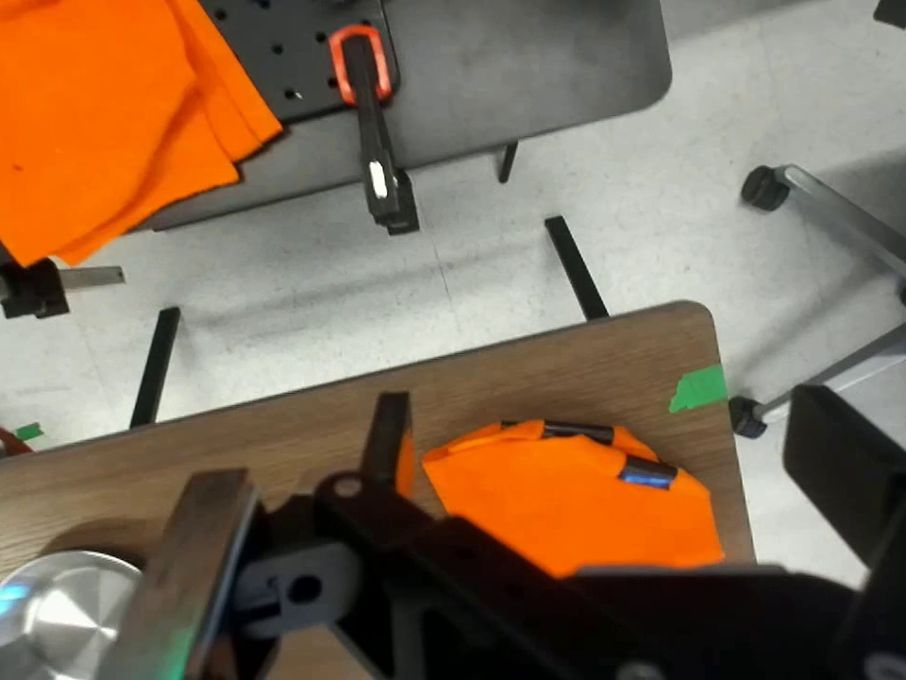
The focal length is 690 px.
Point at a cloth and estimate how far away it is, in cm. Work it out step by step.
Location: (573, 492)
Edge pixels: (443, 506), (705, 486)
Apparent size = sqrt((705 - 443)^2 + (506 - 486)^2) = 263 px
Actual size ≈ 18.4 cm
Depth = focal length * actual size / apparent size = 690 * 18.4 / 263 = 48.3 cm
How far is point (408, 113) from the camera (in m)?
0.415
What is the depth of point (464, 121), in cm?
41.7
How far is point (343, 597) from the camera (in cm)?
11.5
